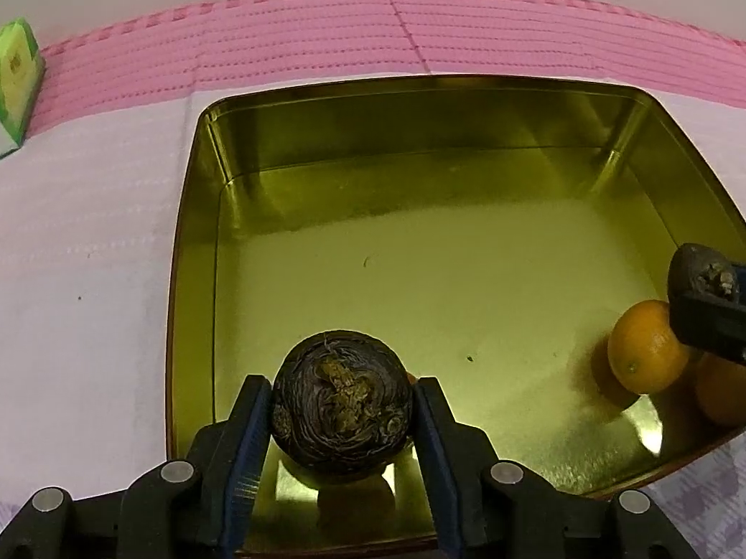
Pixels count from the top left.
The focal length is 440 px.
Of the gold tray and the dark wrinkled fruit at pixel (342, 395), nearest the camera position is the dark wrinkled fruit.
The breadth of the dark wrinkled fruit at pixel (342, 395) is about 3.5 cm.
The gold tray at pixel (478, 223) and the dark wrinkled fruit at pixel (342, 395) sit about 12.7 cm from each other.
